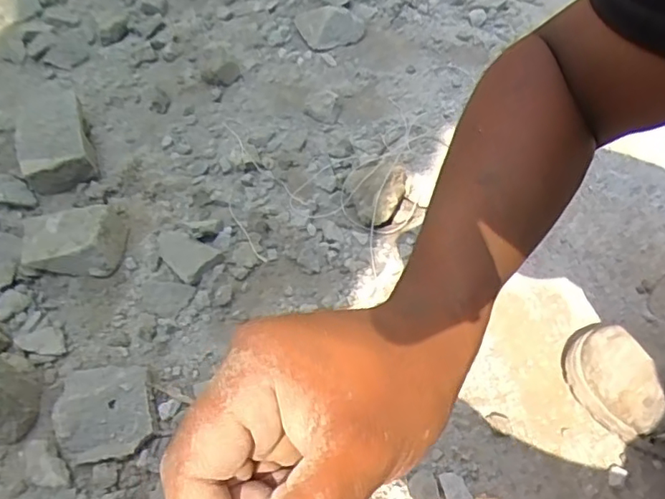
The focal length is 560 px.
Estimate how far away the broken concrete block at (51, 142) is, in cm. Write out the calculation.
Opposite edges: (37, 98), (67, 191)
True span ≈ 12.7 cm
Span in pixels = √((67 - 37)² + (191 - 98)²) = 98 px
Distance from the camera = focal length · true span / span in pixels = 560 · 12.7 / 98 = 72.6 cm
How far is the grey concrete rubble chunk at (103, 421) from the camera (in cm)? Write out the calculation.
Opposite edges: (52, 419), (155, 419)
True span ≈ 9.4 cm
Span in pixels = 155 - 52 = 103 px
Distance from the camera = focal length · true span / span in pixels = 560 · 9.4 / 103 = 51.1 cm
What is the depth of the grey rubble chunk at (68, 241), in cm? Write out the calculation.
Opposite edges: (22, 241), (127, 240)
True span ≈ 11.6 cm
Span in pixels = √((127 - 22)² + (241 - 240)²) = 105 px
Distance from the camera = focal length · true span / span in pixels = 560 · 11.6 / 105 = 61.9 cm
